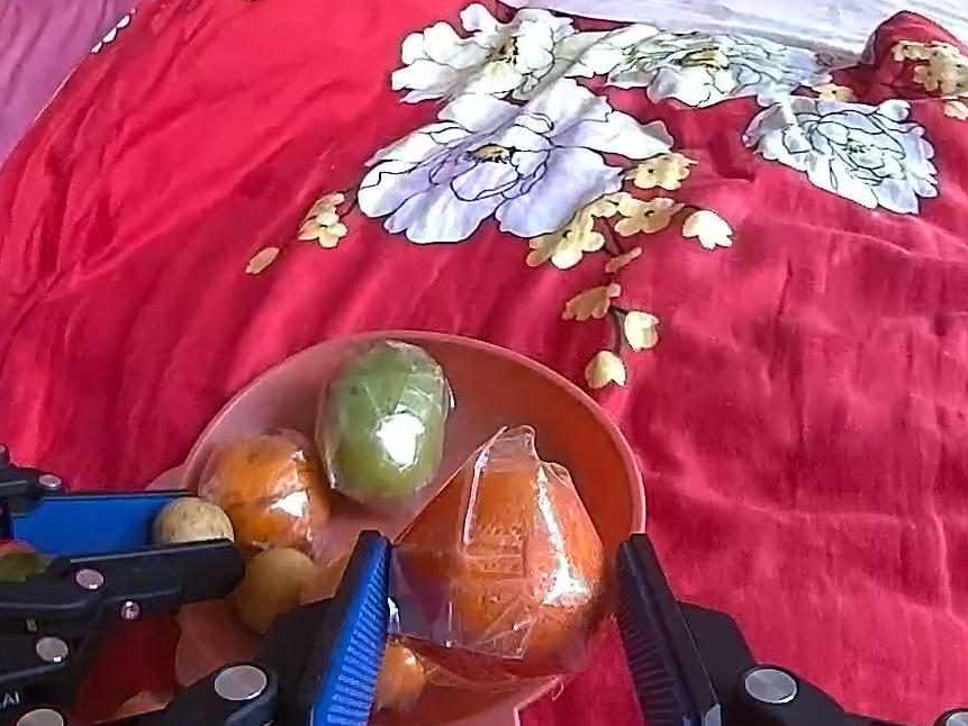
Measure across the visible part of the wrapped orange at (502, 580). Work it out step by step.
Actual size ≈ 3.6 cm
Edges: (430, 659), (581, 497)
Apparent size = √((581 - 430)² + (659 - 497)²) = 221 px
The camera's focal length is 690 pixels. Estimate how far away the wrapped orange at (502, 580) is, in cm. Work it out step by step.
Depth = focal length · actual size / apparent size = 690 · 3.6 / 221 = 11.2 cm
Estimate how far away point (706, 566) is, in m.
0.177
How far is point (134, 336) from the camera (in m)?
0.283
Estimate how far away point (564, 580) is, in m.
0.103
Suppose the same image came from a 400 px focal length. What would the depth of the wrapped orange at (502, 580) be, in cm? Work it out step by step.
Depth = focal length · actual size / apparent size = 400 · 3.6 / 221 = 6.5 cm
